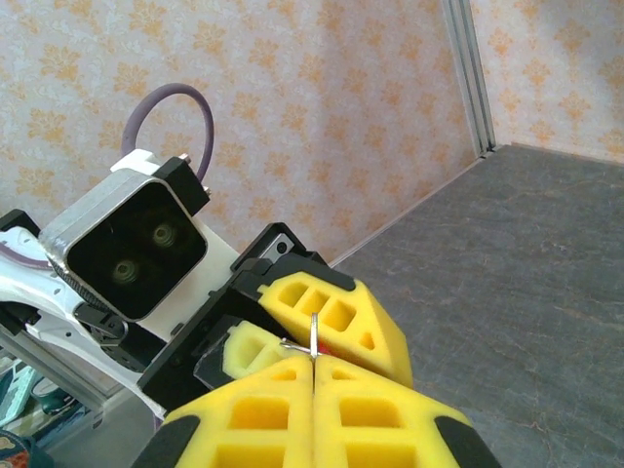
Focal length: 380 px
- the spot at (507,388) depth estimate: 455 mm
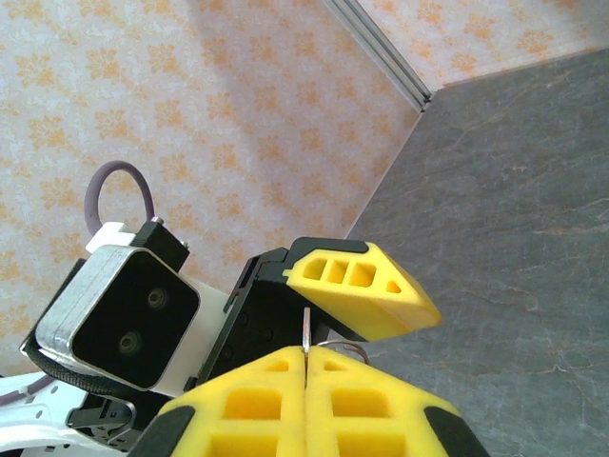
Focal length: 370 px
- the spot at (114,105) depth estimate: 619 mm
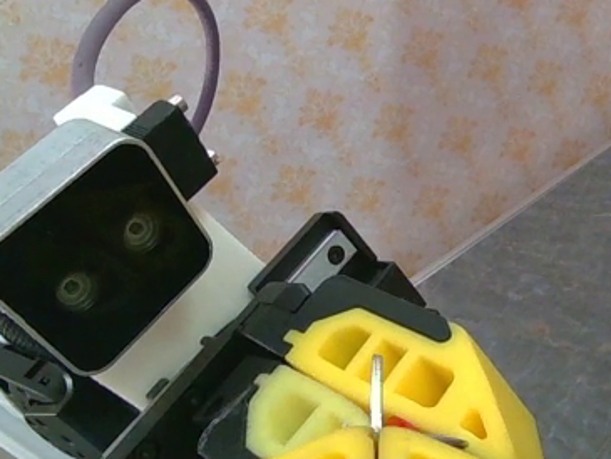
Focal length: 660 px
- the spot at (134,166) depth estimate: 146 mm
